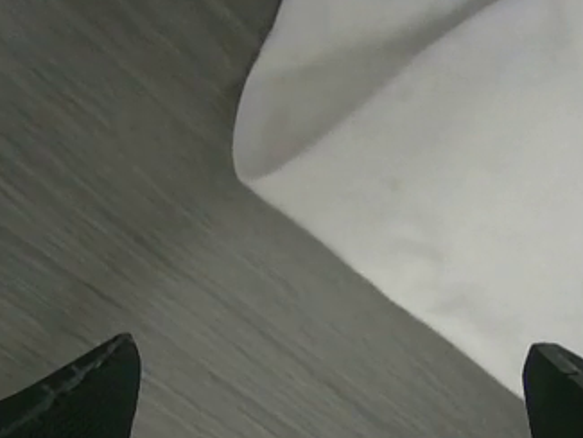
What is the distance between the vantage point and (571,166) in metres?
0.23

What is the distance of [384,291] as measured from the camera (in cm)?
24.7

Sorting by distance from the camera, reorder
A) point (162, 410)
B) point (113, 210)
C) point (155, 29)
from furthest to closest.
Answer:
point (162, 410) > point (113, 210) > point (155, 29)

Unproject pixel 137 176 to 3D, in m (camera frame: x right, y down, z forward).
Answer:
(-0.048, -0.013, 0.229)

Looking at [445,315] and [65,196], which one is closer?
[65,196]

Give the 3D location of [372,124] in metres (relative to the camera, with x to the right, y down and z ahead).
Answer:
(0.026, -0.030, 0.225)

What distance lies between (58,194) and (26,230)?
0.056 ft

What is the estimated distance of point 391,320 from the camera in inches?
9.93

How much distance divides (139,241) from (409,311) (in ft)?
0.32

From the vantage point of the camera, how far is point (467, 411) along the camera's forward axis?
0.882 ft

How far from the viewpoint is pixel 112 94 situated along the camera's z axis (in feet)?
0.72

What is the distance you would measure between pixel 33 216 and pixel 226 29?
0.09 m

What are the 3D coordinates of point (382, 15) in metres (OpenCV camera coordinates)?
(0.028, -0.060, 0.213)

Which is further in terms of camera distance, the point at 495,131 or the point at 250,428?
the point at 250,428

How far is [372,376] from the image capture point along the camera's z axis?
0.26m

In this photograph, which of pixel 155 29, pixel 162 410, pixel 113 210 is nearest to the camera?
pixel 155 29

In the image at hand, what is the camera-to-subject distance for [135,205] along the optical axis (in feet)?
0.76

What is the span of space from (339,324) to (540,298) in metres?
0.07

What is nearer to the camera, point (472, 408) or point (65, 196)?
point (65, 196)

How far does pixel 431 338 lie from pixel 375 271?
0.118ft

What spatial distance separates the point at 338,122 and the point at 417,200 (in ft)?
0.12

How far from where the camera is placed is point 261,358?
0.26m

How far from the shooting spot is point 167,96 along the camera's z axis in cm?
22.0
